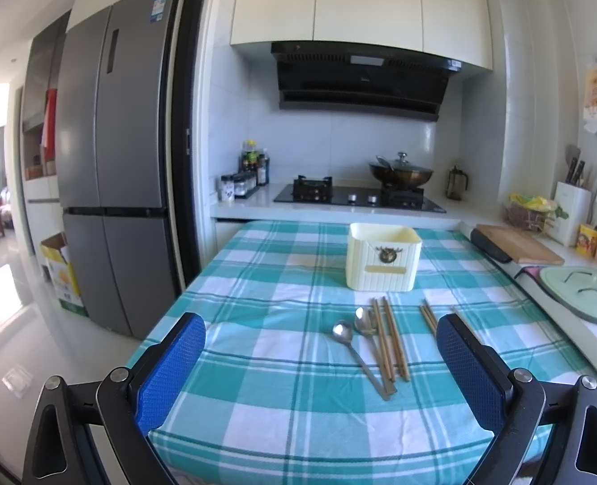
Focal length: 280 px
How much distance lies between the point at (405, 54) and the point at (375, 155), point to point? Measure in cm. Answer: 63.5 centimetres
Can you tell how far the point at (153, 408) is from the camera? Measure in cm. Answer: 6.8 centimetres
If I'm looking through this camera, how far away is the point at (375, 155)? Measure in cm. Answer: 149.3 centimetres
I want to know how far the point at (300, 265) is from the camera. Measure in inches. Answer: 29.2 inches
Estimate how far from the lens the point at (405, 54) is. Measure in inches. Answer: 37.8 inches
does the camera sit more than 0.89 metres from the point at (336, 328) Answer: No
